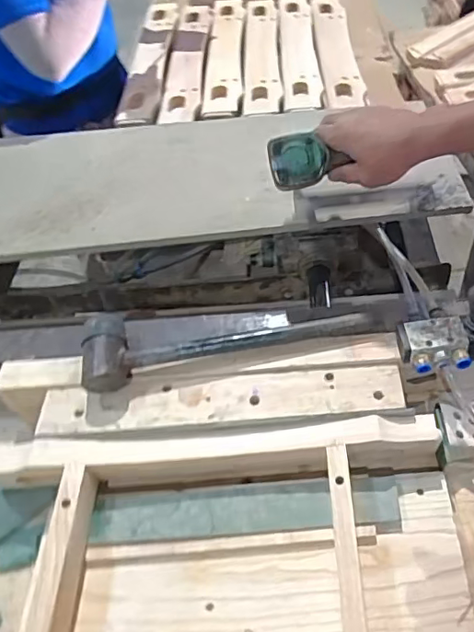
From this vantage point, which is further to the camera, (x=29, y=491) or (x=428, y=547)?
(x=29, y=491)

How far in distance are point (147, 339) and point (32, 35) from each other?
21.76 inches

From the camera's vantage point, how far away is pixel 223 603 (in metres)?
0.534

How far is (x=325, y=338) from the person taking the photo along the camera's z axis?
620 mm

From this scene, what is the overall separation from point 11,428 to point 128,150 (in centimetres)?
41.8

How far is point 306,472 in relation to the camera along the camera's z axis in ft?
1.996

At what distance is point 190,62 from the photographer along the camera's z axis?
1.046 metres

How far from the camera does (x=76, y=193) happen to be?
0.779 metres

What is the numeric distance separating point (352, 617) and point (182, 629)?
0.167 meters

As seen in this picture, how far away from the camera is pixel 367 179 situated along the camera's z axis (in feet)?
1.900

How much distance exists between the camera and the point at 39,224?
75.5 cm

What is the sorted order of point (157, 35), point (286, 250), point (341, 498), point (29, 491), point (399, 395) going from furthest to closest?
point (157, 35)
point (286, 250)
point (29, 491)
point (399, 395)
point (341, 498)

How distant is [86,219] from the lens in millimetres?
746

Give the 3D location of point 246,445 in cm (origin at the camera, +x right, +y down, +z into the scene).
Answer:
(1.5, 13.6, 57.5)

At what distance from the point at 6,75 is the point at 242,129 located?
1.461 feet

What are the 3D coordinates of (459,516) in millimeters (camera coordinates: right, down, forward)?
(242, 215, 551)

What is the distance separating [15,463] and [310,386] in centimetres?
31.5

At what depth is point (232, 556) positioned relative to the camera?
55.6 centimetres

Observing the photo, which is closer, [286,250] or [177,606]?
[177,606]

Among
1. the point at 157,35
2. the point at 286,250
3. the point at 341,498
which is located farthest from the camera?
the point at 157,35

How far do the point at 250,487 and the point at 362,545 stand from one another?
0.430 ft

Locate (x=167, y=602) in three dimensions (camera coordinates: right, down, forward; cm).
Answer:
(-6.1, 27.4, 54.5)

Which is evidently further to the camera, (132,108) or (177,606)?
(132,108)
